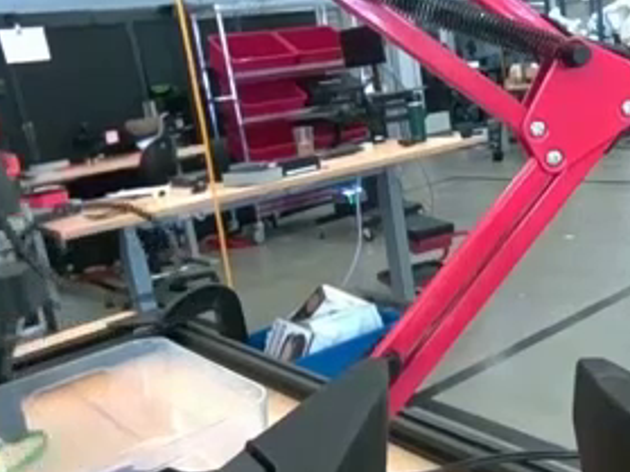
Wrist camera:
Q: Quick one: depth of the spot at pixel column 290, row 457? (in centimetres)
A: I'd estimate 7.2 cm.
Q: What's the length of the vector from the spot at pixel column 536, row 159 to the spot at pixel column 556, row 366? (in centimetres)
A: Around 240.9 cm.
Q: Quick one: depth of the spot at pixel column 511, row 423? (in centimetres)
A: Its depth is about 219.0 cm.
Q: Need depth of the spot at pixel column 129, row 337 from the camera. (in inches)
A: It's roughly 32.7 in from the lens.
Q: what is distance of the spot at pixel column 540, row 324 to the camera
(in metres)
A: The camera is 2.917 m from the spot at pixel column 540, row 324.
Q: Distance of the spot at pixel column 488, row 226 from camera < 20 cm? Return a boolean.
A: False
